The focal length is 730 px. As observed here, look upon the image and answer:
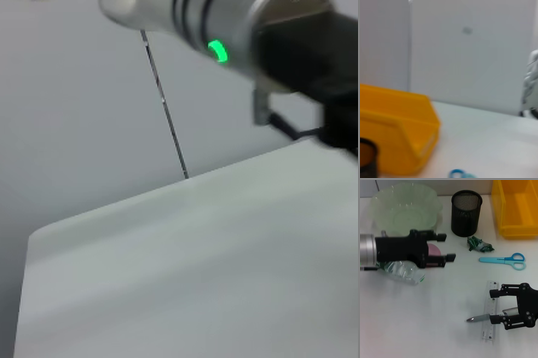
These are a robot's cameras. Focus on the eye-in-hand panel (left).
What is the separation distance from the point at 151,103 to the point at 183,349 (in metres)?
0.41

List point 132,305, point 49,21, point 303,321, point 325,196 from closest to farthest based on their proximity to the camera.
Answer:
point 303,321 < point 132,305 < point 325,196 < point 49,21

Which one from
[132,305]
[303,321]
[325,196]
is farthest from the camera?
[325,196]

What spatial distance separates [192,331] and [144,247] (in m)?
0.20

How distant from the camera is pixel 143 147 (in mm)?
862

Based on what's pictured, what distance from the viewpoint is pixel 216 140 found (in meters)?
0.87

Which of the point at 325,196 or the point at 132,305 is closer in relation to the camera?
the point at 132,305

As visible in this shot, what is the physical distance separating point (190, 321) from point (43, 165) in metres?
0.38

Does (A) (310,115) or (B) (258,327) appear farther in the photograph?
(A) (310,115)

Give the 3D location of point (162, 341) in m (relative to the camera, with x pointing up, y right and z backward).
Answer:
(-0.113, -0.011, -0.508)

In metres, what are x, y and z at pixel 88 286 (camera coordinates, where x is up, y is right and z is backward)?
(-0.094, -0.079, -0.644)

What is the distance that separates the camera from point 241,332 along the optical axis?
488mm

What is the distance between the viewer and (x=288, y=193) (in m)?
0.72

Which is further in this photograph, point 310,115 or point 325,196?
point 310,115

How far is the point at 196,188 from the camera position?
828mm

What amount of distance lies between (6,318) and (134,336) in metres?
0.41

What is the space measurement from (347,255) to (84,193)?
1.305 ft

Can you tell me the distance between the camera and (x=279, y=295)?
523mm

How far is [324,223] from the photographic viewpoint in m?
0.63

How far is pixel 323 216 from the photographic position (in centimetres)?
64.1

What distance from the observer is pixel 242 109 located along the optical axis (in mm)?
867

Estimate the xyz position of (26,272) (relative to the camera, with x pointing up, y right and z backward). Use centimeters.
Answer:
(-9.2, -15.0, -72.5)

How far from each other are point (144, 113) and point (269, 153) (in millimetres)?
159
